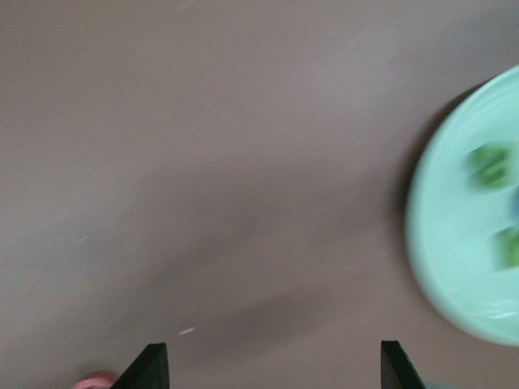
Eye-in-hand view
[request] Tell the distance of the fingers tips to the green plate at [511, 278]. In millimeters, please. Number only.
[reply] 202
